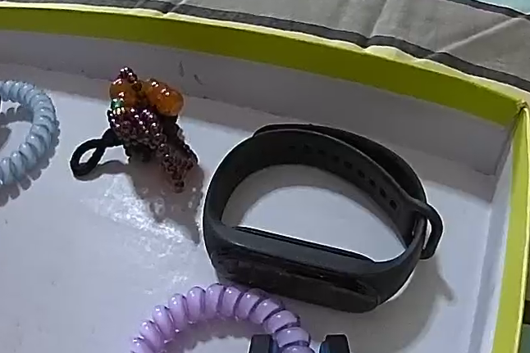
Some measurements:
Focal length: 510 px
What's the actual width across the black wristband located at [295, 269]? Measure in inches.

roughly 2.6 inches

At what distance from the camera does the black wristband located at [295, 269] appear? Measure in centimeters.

12.8 centimeters, roughly.

